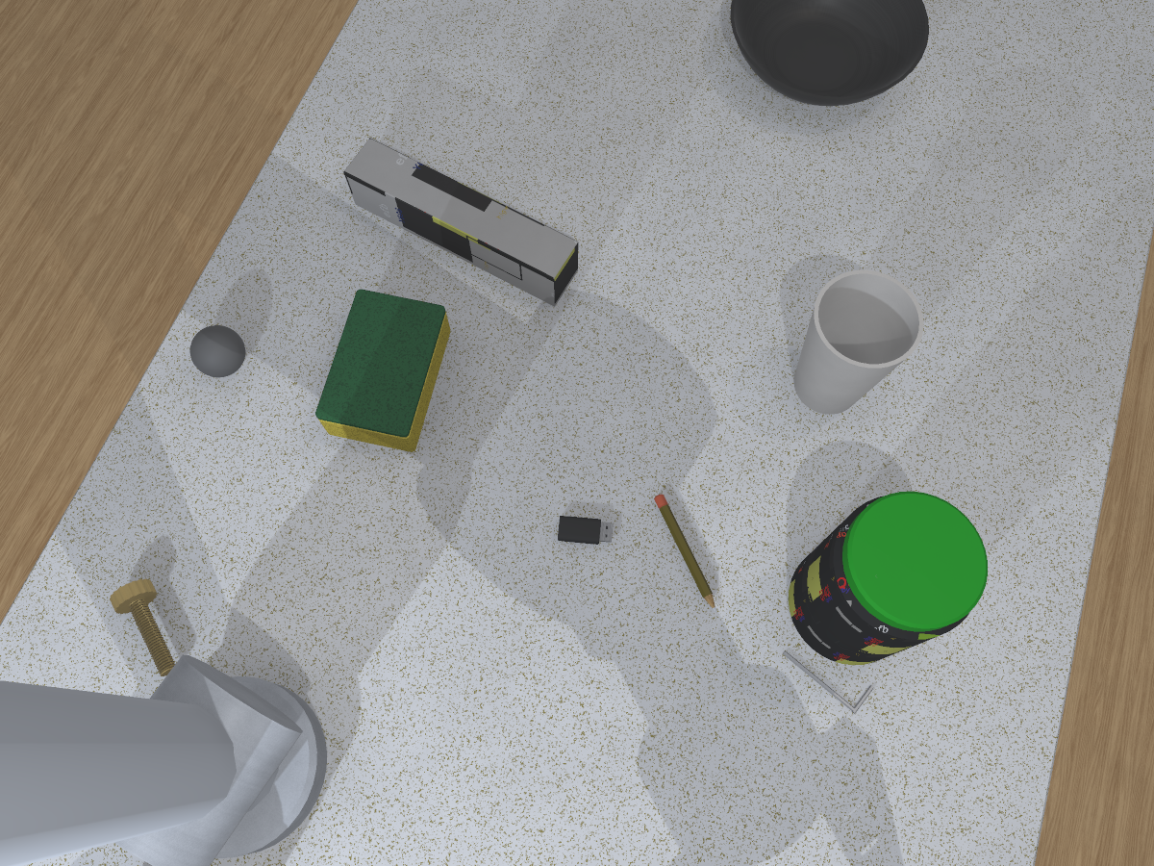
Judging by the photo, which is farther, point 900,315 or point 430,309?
point 430,309

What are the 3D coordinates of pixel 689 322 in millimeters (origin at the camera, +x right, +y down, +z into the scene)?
(90, -88, 765)

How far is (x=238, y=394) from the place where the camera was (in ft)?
2.433

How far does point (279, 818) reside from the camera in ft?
1.985

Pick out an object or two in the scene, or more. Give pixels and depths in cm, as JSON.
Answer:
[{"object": "pencil", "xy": [685, 549], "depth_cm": 69.4}, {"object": "box", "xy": [463, 221], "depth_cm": 74.2}]

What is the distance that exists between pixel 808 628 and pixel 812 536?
0.081 metres

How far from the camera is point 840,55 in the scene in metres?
0.853

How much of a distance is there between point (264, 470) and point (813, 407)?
16.48 inches

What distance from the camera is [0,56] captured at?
1938 millimetres

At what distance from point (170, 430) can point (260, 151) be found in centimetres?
129.3

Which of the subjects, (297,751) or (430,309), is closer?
(297,751)

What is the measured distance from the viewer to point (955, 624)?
0.552m

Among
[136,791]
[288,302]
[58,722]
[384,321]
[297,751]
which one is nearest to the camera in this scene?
[58,722]

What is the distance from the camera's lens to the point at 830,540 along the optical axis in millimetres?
590

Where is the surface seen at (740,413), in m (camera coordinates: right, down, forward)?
(0.126, -0.015, 0.739)

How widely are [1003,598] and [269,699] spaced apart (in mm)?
516

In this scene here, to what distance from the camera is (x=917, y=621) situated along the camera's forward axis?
53.4 centimetres

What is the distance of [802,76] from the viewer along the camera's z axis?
84.4 cm
